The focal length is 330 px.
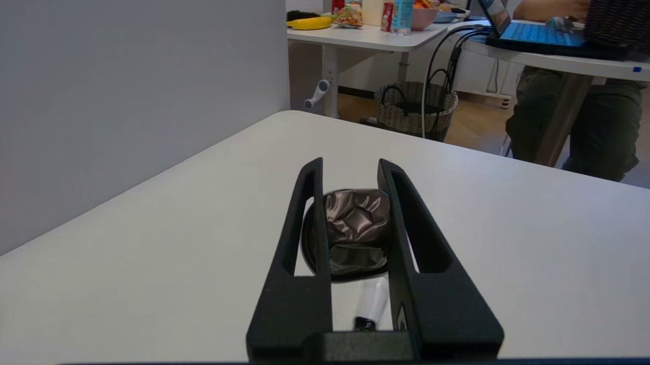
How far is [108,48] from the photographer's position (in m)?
0.275

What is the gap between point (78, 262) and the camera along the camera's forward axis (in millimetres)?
247

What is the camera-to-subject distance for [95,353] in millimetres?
187

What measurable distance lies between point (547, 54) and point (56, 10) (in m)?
0.823

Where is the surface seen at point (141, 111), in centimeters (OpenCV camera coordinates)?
(-17.2, -6.7, 31.4)

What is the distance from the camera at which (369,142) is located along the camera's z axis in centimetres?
42.2

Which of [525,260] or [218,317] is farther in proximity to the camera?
[525,260]

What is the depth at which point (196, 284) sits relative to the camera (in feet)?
0.751

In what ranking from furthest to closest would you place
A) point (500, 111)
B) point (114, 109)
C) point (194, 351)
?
1. point (500, 111)
2. point (114, 109)
3. point (194, 351)

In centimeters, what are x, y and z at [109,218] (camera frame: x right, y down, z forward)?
(-18.8, 3.2, 29.1)

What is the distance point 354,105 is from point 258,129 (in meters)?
1.940

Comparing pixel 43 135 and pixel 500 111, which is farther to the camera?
pixel 500 111

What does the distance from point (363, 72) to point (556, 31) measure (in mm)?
1615

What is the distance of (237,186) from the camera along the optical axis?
33.5 centimetres

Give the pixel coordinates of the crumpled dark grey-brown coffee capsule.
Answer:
(354, 229)

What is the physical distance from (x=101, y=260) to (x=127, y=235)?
2.9 cm

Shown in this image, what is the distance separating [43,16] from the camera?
23.4 centimetres

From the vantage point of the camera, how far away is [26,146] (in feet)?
0.802
